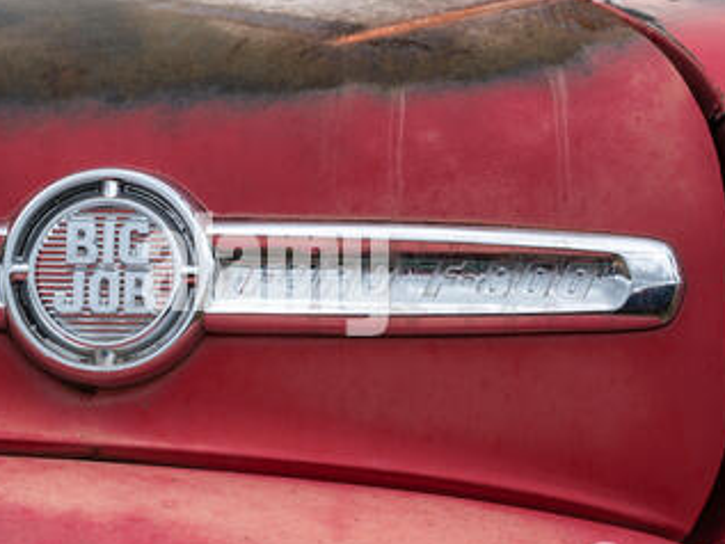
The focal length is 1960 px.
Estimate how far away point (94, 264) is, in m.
1.051
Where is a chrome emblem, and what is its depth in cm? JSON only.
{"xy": [232, 280], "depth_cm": 105.8}
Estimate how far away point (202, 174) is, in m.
1.067
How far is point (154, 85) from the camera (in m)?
1.083
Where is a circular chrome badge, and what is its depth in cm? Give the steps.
Position in the image: (106, 275)
Endpoints: (69, 378), (142, 174)
Apparent size = √((142 - 69)² + (378 - 174)²) = 217 px
Real size ≈ 11.7 cm
Distance = focal length × real size / apparent size = 1960 × 11.7 / 217 = 105.7 cm
